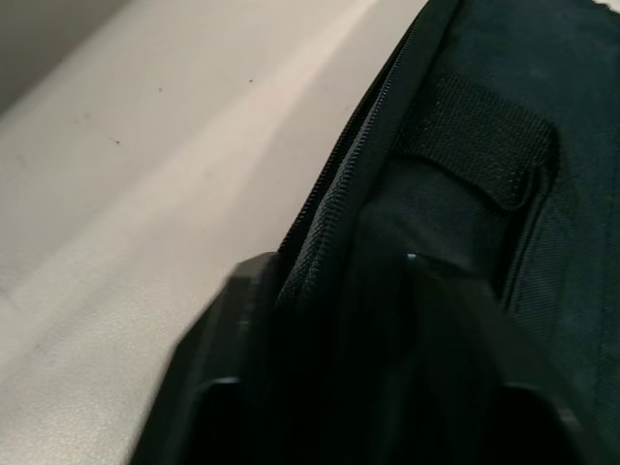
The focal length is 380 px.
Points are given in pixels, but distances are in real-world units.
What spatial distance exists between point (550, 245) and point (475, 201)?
0.025 metres

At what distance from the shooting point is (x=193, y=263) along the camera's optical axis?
0.127 m

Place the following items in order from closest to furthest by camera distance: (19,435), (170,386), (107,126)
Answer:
(170,386) → (19,435) → (107,126)

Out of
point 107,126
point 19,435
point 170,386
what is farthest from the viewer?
point 107,126

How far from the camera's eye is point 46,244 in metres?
0.123

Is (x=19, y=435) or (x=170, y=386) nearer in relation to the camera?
(x=170, y=386)

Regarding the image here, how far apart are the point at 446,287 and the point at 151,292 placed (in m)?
0.091

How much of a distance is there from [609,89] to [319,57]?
117 millimetres

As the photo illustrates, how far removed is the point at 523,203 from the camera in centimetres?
11.4

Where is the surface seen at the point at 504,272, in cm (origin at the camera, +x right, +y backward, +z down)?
(5.5, -10.6, 1.2)

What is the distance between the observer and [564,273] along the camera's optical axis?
0.108m

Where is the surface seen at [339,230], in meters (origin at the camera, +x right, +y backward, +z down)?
(0.007, -0.091, 0.000)

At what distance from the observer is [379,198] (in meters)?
0.107

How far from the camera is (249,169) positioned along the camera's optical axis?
0.142 m

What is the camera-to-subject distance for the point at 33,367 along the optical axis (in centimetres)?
10.9

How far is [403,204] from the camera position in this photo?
10.9 centimetres

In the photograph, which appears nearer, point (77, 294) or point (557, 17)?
point (77, 294)

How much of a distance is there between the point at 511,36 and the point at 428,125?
64mm

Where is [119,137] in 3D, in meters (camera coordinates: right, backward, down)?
(-0.071, -0.140, -0.035)

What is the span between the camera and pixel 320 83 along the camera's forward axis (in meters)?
0.158

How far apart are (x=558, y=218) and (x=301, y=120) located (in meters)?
0.096

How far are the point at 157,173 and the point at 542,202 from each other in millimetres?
129
